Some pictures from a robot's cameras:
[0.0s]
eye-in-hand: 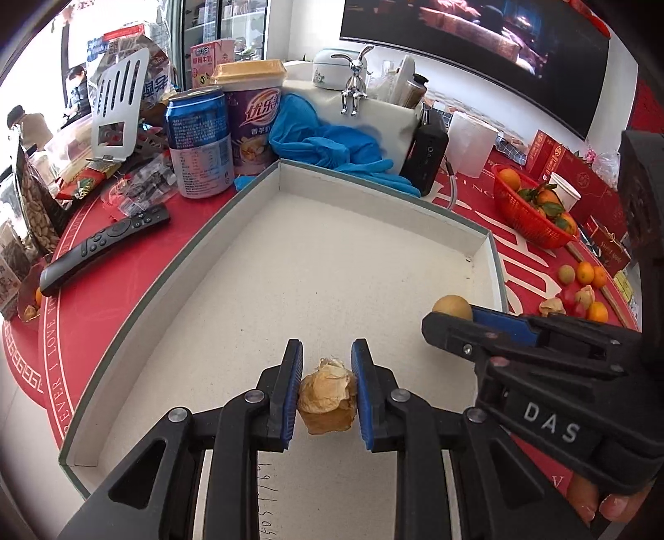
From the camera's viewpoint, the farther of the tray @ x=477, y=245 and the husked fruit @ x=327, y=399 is the tray.
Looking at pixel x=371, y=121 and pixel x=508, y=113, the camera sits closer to pixel x=371, y=121.
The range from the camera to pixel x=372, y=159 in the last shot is 9.5 inches.
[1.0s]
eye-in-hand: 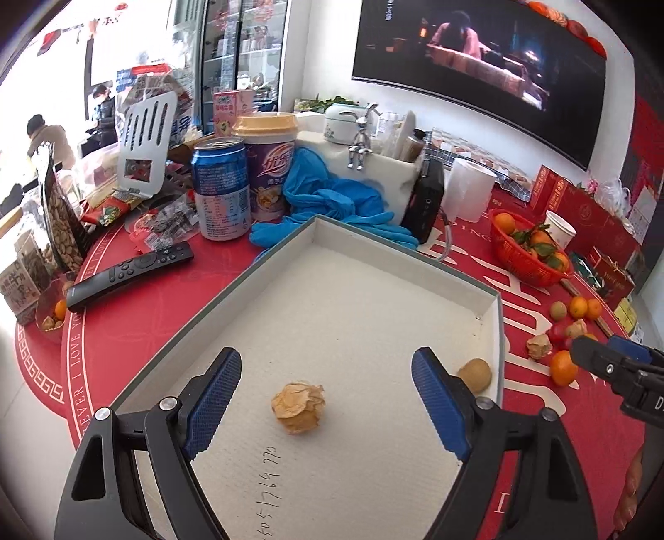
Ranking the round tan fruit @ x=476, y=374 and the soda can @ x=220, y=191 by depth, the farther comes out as the soda can.
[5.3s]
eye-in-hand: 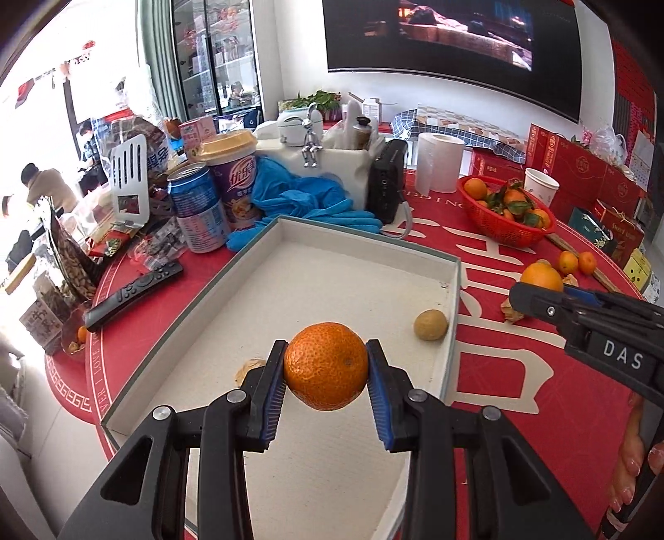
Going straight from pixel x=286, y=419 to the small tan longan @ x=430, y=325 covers 5.0 inches.
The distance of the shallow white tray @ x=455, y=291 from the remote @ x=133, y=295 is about 13.3 inches.
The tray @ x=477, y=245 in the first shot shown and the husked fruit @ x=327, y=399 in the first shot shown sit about 7.3 inches from each other.
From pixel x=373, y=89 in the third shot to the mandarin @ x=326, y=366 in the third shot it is 76.0 inches.
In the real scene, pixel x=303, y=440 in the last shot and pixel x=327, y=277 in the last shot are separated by 6.1 inches, point to point.
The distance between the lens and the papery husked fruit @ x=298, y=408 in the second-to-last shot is 4.8 inches.
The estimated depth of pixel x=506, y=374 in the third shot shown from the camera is 6.5 inches.
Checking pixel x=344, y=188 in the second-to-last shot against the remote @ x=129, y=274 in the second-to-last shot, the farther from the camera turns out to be pixel x=344, y=188 in the second-to-last shot.
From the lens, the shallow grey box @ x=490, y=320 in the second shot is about 7.9 inches away.
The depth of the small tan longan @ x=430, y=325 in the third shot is 7.3 inches.
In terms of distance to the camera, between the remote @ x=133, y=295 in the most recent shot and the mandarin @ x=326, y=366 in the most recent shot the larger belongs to the remote.
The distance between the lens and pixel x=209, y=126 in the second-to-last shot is 72.5 inches.
